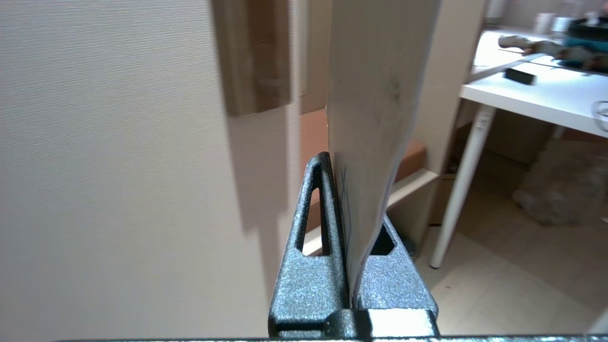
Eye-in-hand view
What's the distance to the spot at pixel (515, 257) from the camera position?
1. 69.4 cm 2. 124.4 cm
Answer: 2
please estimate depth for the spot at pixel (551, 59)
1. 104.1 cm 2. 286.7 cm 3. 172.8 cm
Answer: 1
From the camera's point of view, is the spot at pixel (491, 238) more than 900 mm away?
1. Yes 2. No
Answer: 1
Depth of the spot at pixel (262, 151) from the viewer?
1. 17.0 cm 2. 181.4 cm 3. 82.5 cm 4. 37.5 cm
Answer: 4
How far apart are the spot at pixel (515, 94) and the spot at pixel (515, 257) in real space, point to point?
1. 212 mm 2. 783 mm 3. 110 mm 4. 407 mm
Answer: 2
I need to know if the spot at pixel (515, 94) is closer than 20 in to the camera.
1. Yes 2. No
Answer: 2
